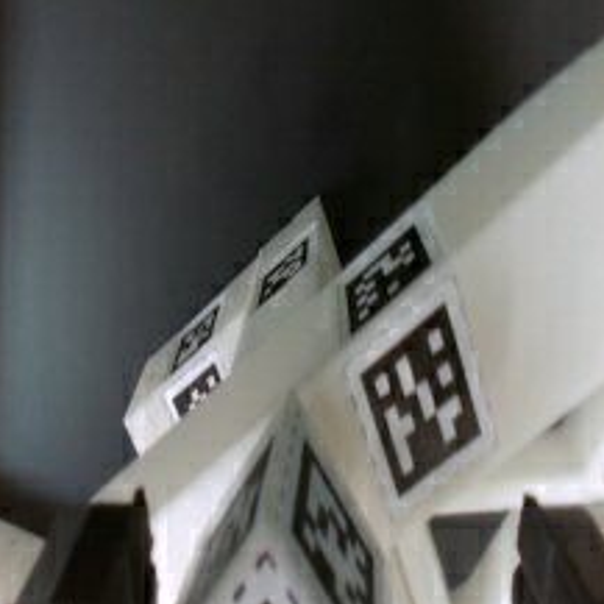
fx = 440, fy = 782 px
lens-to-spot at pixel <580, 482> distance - 10.7 cm
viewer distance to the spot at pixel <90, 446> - 21.6 cm
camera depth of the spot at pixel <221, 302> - 18.9 cm
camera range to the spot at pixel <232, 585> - 6.4 cm
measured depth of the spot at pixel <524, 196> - 8.6 cm
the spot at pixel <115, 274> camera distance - 19.8 cm
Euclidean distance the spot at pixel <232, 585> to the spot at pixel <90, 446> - 17.9 cm
